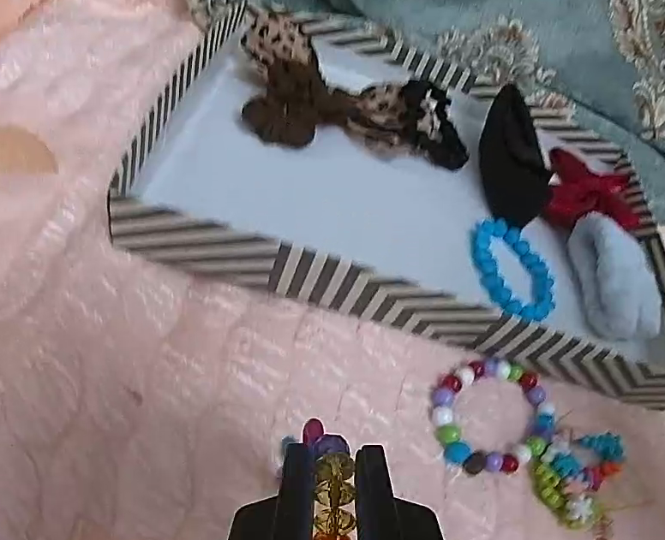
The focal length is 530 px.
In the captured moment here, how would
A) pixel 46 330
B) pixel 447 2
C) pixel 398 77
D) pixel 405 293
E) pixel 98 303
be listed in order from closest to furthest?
pixel 46 330 < pixel 98 303 < pixel 405 293 < pixel 398 77 < pixel 447 2

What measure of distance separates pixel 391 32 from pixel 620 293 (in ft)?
0.932

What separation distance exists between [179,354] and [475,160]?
250 millimetres

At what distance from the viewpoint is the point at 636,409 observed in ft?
0.874

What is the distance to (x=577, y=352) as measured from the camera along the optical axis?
9.35 inches

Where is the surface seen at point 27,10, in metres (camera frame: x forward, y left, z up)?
(0.347, 0.247, 0.223)

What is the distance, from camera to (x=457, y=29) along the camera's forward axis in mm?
424

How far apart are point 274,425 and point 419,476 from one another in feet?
0.211

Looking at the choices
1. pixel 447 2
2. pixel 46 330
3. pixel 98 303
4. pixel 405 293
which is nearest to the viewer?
pixel 46 330

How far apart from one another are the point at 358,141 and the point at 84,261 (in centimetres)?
18.9

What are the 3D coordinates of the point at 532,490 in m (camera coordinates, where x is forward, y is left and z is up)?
(0.216, -0.093, -0.099)

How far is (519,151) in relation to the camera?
0.314m

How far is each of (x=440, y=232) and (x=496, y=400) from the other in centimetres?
10.5

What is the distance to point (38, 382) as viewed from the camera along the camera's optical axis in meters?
0.167

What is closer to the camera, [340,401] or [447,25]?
[340,401]

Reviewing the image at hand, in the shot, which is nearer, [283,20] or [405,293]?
[405,293]

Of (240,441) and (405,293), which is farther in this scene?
(405,293)

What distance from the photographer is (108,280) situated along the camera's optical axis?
213 mm

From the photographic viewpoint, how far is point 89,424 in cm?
17.2

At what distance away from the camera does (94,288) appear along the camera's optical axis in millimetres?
205

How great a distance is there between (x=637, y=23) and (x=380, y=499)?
489mm

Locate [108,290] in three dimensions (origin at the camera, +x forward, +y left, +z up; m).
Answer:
(0.209, 0.094, -0.007)

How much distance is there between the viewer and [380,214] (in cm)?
29.8
